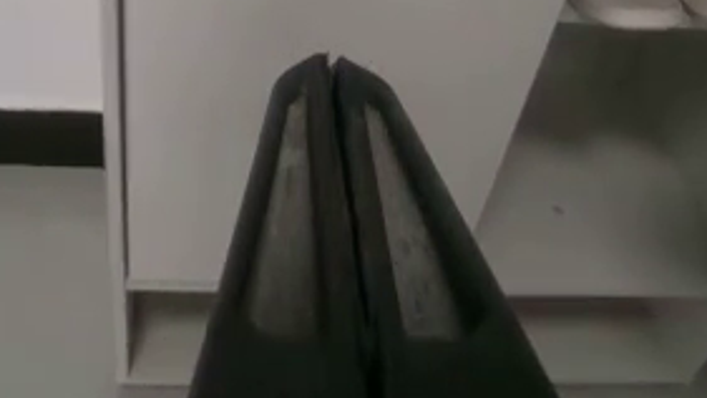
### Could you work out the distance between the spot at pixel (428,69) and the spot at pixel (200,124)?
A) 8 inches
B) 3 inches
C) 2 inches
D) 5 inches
D) 5 inches

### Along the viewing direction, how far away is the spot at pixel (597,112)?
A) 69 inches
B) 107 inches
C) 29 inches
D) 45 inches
C) 29 inches

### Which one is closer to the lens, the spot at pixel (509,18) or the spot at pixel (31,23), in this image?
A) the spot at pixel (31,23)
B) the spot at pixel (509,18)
B) the spot at pixel (509,18)

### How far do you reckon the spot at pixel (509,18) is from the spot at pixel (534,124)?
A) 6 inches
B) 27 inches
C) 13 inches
C) 13 inches

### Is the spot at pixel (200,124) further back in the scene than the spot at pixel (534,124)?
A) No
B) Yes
A) No

